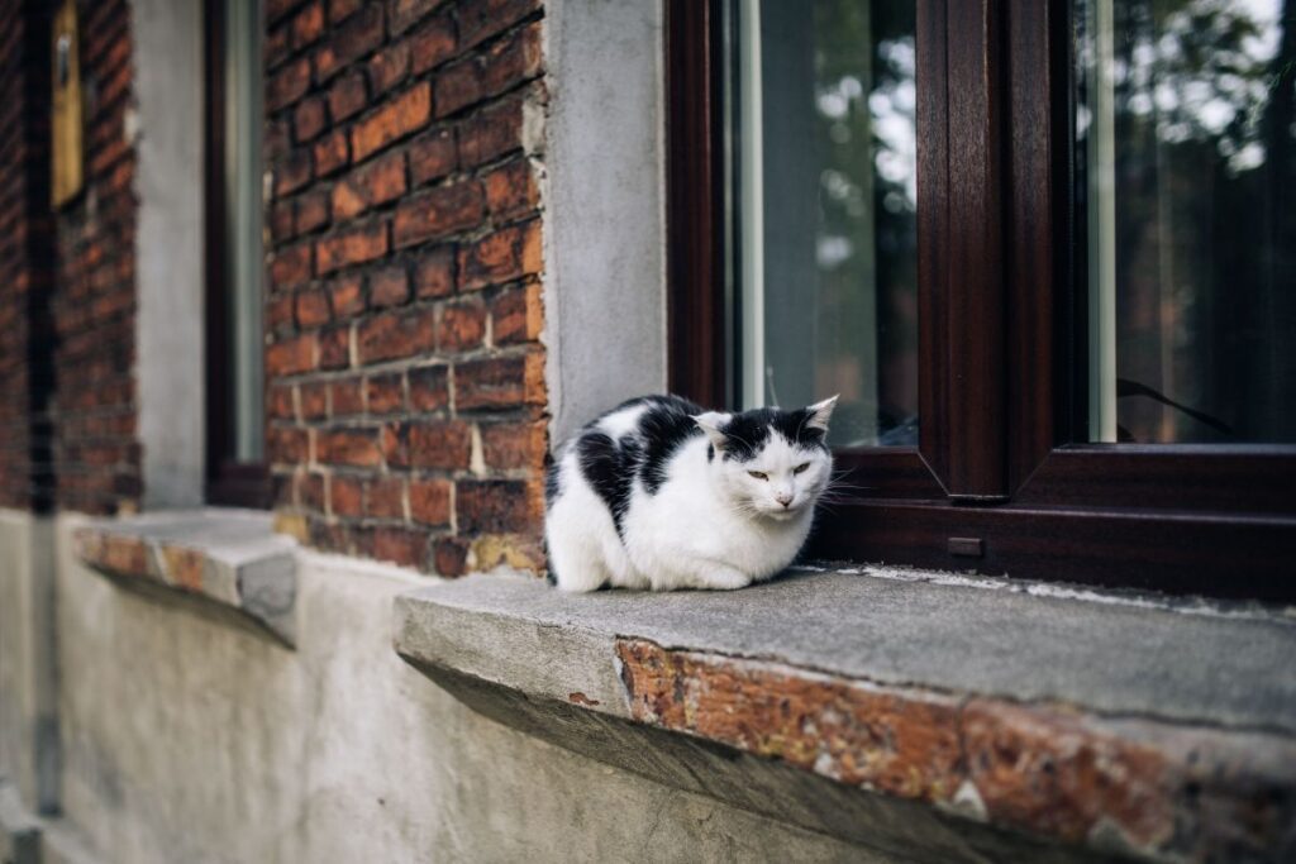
Prompt: What's the distance to the brick @ column 438, row 213 from the camera position? Reply in plain English.
Response: The brick @ column 438, row 213 is at a depth of 1.84 m.

Prompt: What's the distance to point column 396, row 119 from the camera position? Reply in plain English.
Response: Point column 396, row 119 is at a depth of 1.91 m.

Prompt: What's the distance to point column 160, row 626 from the camera position? Reply in plain English.
Response: Point column 160, row 626 is at a depth of 2.62 m.

Prompt: What's the distance to the black and white cat @ column 686, row 495 from the camera position? Reply in plain English.
Response: The black and white cat @ column 686, row 495 is at a depth of 1.55 m.

Prompt: What's the distance to point column 420, row 724 from the camera position? Reply in plain English.
Response: Point column 420, row 724 is at a depth of 1.82 m.

Prompt: What's the distance to point column 551, row 30 from the camera position? Reply in plain English.
Response: Point column 551, row 30 is at a depth of 1.66 m.

Prompt: The black and white cat @ column 686, row 495 and the brick @ column 438, row 213: distance? Reply in plain English.
Response: The Euclidean distance from the black and white cat @ column 686, row 495 to the brick @ column 438, row 213 measures 0.60 m.

Prompt: Between point column 420, row 724 and point column 396, row 119, what's the distance? Reply in plain English.
Response: The real-world distance between point column 420, row 724 and point column 396, row 119 is approximately 0.90 m.

